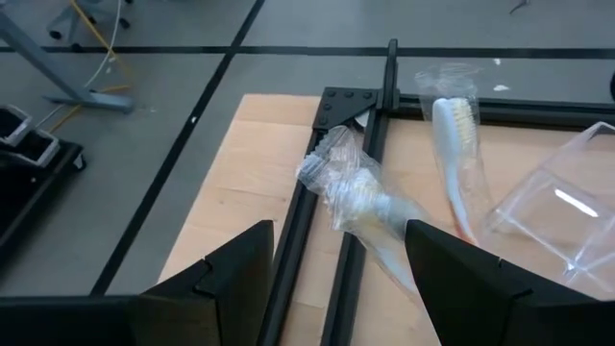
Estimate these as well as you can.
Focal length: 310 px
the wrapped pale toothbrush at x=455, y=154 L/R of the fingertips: Right.
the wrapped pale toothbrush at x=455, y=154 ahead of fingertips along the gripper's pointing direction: 1.9 inches.
